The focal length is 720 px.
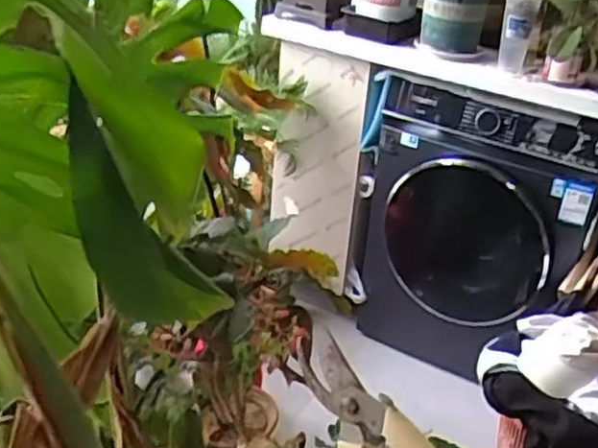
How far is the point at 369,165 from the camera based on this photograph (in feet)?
6.62

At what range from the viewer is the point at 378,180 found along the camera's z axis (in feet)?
6.63

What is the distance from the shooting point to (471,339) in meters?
2.03

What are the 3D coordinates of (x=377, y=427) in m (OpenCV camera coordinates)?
(0.045, 0.115, 0.401)

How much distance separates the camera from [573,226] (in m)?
1.75

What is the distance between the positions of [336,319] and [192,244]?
1162mm

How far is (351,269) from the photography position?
218.3 centimetres

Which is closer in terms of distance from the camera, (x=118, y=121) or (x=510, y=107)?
(x=118, y=121)

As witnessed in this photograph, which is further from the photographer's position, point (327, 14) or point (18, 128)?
point (327, 14)

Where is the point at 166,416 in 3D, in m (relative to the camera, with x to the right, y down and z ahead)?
(-0.178, 0.262, 0.989)

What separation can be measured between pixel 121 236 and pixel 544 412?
1.39 meters

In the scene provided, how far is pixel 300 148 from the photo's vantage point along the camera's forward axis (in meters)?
2.06

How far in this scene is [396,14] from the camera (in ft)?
5.96

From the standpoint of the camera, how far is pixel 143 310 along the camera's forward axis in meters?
0.32

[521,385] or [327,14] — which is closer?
[521,385]

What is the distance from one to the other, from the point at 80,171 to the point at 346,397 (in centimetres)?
19.9

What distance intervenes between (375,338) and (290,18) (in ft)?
3.23

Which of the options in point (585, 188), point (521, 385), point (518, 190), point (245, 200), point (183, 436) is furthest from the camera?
point (518, 190)

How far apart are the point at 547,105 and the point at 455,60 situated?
0.26 metres

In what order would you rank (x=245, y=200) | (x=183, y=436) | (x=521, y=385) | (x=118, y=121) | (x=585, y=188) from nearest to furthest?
(x=118, y=121)
(x=183, y=436)
(x=245, y=200)
(x=521, y=385)
(x=585, y=188)

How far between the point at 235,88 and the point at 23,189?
1.19 metres

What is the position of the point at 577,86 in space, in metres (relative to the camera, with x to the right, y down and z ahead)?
(0.657, -0.324, 1.651)

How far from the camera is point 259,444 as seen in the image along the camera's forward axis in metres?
0.50
